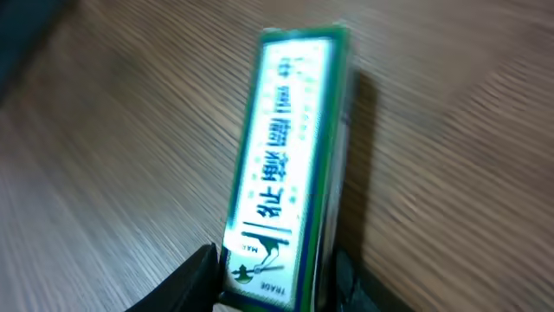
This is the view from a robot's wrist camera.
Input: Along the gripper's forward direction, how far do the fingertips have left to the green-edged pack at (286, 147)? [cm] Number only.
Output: 0.6
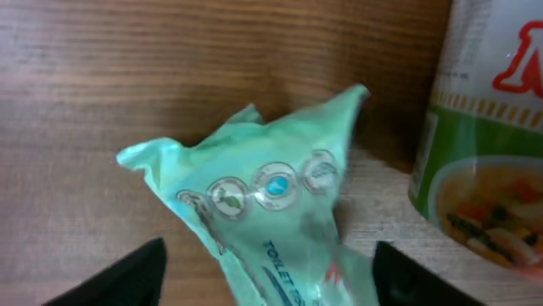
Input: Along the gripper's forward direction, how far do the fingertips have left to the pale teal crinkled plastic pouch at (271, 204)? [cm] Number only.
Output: 0.7
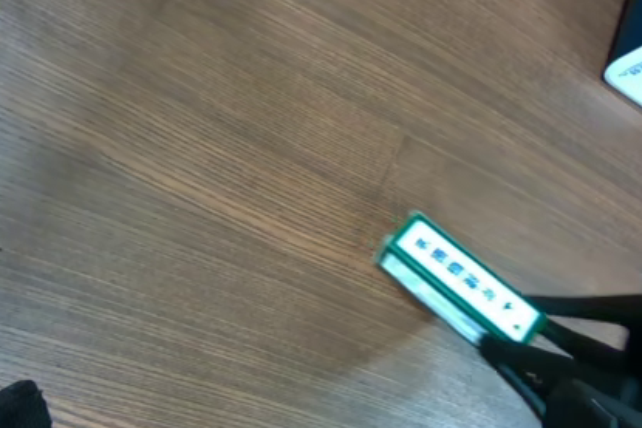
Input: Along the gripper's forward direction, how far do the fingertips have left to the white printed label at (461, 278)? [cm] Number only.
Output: 16.9
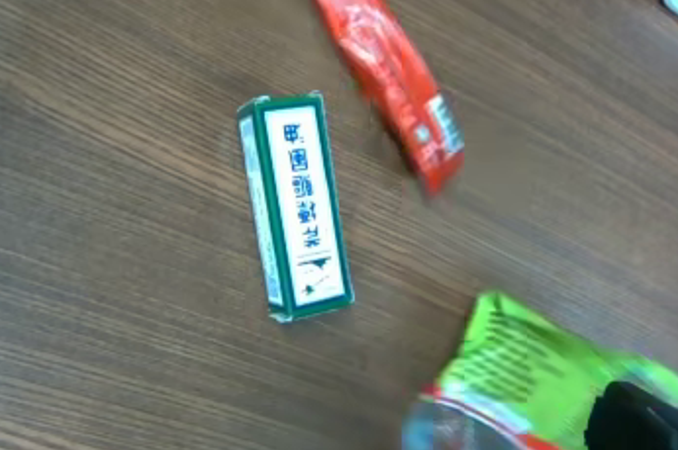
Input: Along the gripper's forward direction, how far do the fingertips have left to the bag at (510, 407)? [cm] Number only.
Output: 16.9
